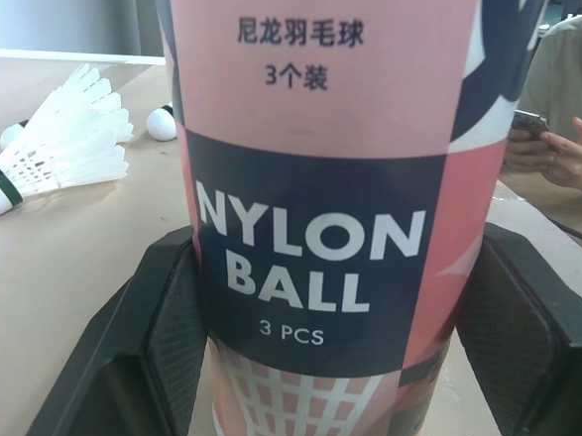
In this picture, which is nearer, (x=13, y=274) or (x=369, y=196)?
(x=369, y=196)

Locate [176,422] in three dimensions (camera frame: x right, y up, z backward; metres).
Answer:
(-0.019, -0.035, -0.066)

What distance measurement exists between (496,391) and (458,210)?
0.04 meters

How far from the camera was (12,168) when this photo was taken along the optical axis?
0.20 m

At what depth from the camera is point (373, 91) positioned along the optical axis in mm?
52

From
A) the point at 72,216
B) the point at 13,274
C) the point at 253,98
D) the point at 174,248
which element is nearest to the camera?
the point at 253,98

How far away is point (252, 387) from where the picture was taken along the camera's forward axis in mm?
76

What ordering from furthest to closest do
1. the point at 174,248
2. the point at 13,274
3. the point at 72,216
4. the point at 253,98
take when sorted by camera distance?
the point at 72,216, the point at 13,274, the point at 174,248, the point at 253,98

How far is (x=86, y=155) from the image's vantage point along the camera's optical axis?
0.24 meters

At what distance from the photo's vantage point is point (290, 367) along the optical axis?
0.226ft

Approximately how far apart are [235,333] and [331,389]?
20 mm

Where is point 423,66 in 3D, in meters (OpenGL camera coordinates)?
(0.017, 0.020, -0.051)

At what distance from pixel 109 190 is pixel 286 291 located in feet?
0.71

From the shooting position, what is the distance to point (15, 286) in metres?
0.16

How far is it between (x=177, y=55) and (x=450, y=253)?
53 millimetres

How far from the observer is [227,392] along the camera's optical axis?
84 mm

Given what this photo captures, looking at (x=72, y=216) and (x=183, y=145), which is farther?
(x=72, y=216)

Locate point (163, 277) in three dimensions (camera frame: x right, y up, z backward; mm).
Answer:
(-22, -11, -69)

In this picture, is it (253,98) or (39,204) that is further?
(39,204)

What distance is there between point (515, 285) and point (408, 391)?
29 mm

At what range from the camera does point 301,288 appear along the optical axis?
6.1cm

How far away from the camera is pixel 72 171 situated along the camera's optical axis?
0.758ft

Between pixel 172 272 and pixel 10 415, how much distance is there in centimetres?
9.1
